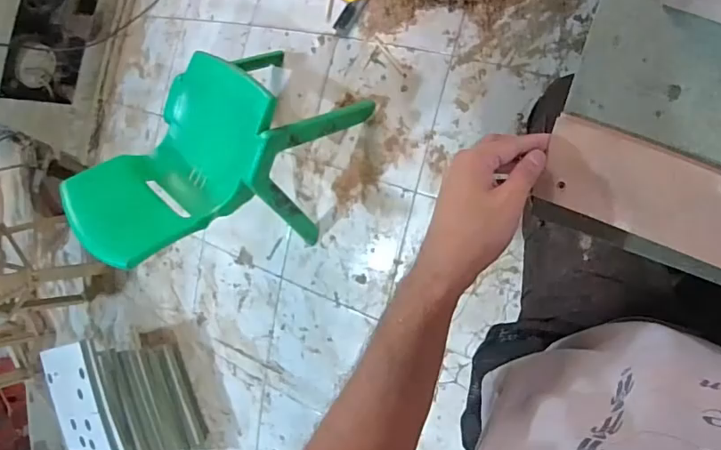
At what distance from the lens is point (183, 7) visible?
1549 mm

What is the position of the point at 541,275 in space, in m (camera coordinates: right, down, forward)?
(0.193, 0.054, 0.563)

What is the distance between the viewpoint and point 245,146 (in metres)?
1.013

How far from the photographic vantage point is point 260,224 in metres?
1.393

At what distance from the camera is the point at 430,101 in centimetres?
113.2

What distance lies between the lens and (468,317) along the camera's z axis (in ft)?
3.628

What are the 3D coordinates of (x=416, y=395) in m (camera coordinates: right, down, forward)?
(0.037, 0.119, 0.370)

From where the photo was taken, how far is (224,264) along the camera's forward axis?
1464 millimetres

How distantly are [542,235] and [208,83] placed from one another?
76.8cm

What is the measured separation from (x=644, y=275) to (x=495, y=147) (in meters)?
0.270

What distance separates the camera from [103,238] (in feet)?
2.955

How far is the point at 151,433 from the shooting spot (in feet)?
4.465

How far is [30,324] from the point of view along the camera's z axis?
2069 millimetres

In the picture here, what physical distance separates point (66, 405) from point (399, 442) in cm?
141.3

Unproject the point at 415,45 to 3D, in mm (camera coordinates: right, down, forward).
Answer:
(109, -392, 1147)
